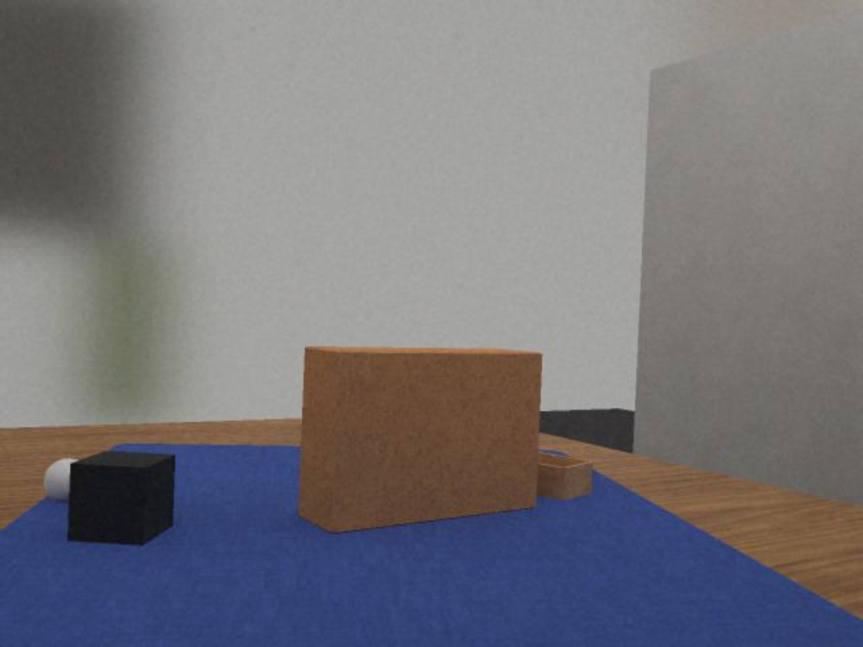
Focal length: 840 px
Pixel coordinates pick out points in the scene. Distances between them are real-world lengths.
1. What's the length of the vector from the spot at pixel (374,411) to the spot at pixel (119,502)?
approx. 0.115 meters
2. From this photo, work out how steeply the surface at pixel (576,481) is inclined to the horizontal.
approx. 90°
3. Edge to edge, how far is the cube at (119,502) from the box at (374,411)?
approx. 0.058 meters
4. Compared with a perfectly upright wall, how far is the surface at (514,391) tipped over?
approx. 0°
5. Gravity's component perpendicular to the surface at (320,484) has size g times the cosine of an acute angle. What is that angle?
approx. 90°
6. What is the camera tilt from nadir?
approx. 89°
